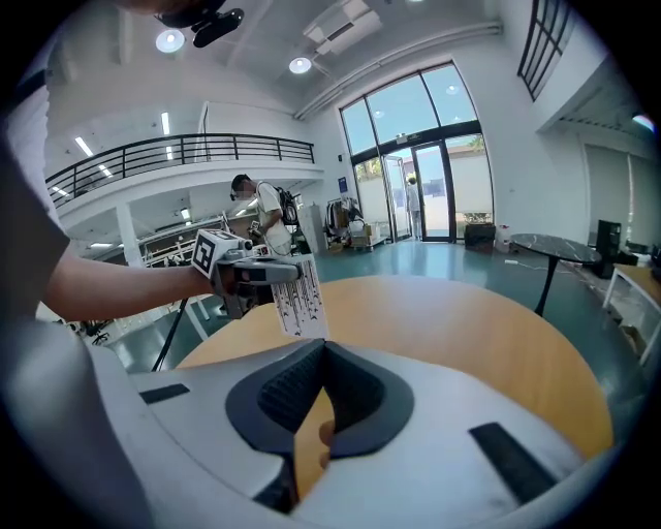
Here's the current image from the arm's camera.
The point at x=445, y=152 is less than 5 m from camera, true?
yes
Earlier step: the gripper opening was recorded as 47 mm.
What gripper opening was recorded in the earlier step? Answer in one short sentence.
The gripper opening was recorded as 47 mm.
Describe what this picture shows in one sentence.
A gripper is in the foreground by a round wooden table, with another held device gripping a white patterned card, in a large room with a railed upper level, glass doors and people in the background.
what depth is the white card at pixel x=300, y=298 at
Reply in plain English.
0.23 m.
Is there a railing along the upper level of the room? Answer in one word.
Yes
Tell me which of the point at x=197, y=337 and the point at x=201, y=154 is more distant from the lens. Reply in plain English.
The point at x=201, y=154 is farther.
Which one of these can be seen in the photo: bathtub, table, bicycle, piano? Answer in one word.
Table
